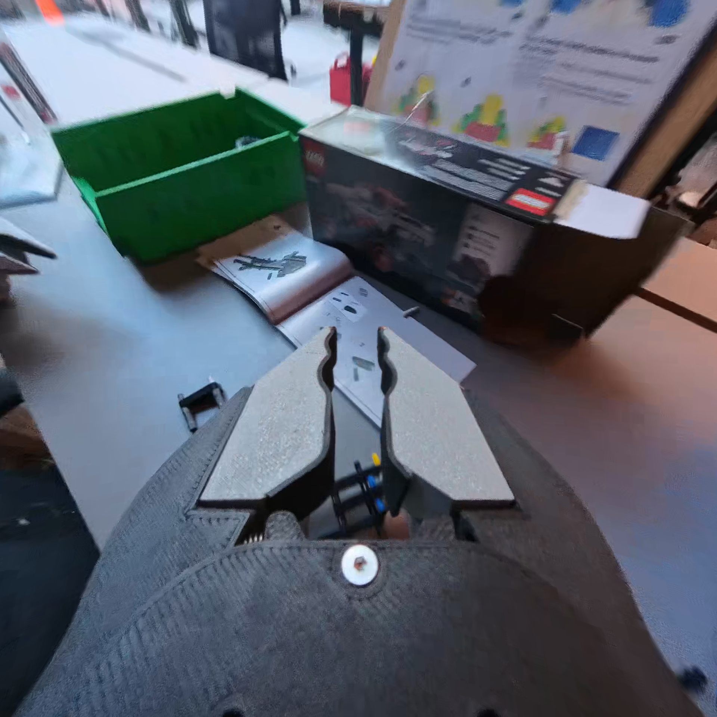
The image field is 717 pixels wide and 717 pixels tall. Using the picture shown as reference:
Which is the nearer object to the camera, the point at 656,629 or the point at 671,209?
the point at 656,629

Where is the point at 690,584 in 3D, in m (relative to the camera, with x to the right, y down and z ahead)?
(0.246, 0.167, 0.223)

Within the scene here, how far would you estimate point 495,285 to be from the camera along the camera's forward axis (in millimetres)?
290

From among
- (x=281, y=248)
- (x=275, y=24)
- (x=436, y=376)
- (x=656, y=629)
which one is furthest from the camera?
(x=275, y=24)

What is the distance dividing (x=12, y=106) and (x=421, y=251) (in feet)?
2.637

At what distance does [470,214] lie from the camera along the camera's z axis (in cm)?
25.9

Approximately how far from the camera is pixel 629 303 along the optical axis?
37.6cm

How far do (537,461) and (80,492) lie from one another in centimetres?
34.4

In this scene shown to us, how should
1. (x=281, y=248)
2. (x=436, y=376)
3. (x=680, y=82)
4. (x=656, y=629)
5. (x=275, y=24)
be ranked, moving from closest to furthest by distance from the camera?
(x=436, y=376) → (x=656, y=629) → (x=680, y=82) → (x=281, y=248) → (x=275, y=24)

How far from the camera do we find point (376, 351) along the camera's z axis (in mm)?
332

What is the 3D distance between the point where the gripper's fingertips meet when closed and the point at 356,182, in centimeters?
23.1

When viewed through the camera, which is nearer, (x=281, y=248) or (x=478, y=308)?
(x=478, y=308)

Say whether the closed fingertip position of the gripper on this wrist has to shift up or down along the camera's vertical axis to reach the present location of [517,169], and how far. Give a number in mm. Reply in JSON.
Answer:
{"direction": "up", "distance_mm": 159}

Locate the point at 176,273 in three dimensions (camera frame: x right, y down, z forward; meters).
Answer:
(-0.242, -0.113, 0.400)

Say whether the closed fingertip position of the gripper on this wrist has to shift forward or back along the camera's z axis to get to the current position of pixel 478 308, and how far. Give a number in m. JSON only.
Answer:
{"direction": "forward", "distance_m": 0.154}

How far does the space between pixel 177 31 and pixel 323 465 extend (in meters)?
4.901

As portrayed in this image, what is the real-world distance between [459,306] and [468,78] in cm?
25.2

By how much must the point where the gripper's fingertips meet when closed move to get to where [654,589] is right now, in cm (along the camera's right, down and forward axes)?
(21.8, 18.4, 6.9)

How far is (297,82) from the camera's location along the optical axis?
9.922 feet

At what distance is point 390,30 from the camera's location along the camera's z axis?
0.357 metres

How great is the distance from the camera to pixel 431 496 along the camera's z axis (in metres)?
0.066

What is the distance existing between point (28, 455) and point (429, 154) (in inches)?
56.64

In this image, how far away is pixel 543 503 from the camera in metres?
0.063

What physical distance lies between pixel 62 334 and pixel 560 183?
53.5 centimetres

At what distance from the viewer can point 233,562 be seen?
50 mm

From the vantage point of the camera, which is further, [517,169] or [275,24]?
[275,24]

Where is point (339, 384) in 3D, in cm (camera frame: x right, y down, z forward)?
(-1.9, 2.7, 31.0)
